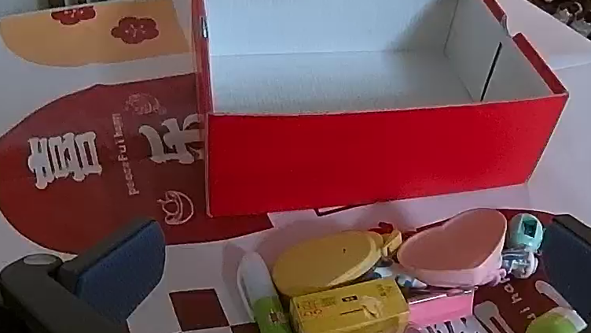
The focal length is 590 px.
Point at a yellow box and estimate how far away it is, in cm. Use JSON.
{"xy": [332, 321], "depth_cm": 33.5}
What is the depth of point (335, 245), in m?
0.39
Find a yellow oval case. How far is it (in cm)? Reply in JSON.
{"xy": [332, 261], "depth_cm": 37.8}
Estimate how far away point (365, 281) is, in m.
0.36
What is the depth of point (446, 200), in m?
0.48
